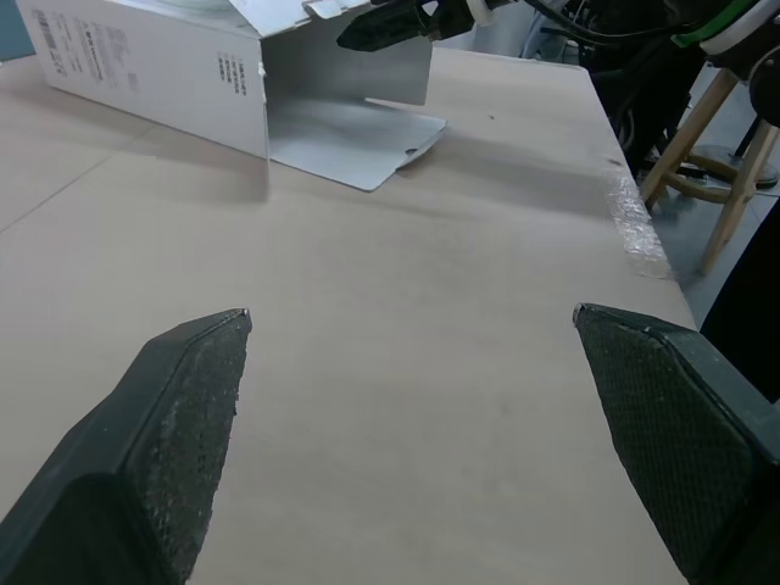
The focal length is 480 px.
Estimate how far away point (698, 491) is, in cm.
6.5
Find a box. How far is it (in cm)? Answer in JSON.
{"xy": [252, 76], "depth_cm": 31.1}
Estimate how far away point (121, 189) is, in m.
0.312
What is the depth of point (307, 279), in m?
0.254
